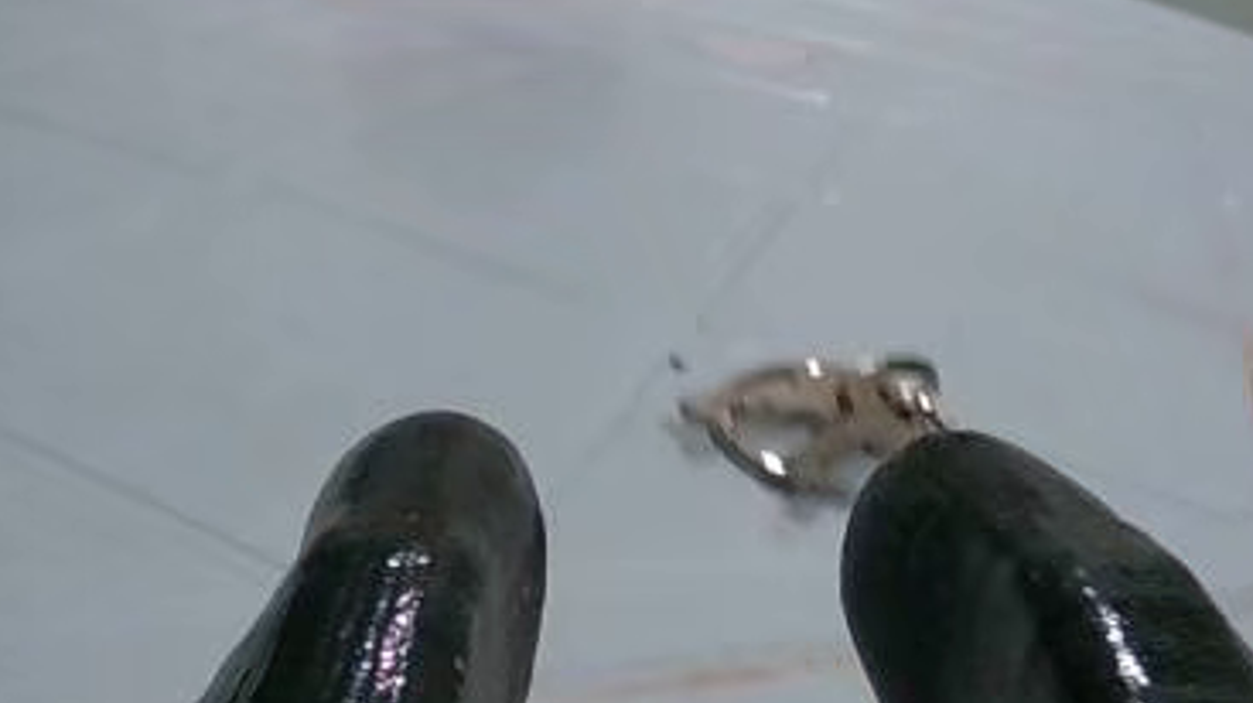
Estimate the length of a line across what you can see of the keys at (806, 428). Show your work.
True size: about 4.3 cm
Edge pixels: (694, 428), (940, 428)
Apparent size = 940 - 694 = 246 px
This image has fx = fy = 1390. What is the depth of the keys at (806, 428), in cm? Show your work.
Distance from the camera = focal length * true size / apparent size = 1390 * 4.3 / 246 = 24.3 cm
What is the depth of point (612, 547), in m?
0.19
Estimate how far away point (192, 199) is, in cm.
30.0
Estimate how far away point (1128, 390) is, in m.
0.27
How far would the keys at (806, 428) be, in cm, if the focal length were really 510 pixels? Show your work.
Distance from the camera = focal length * true size / apparent size = 510 * 4.3 / 246 = 8.9 cm
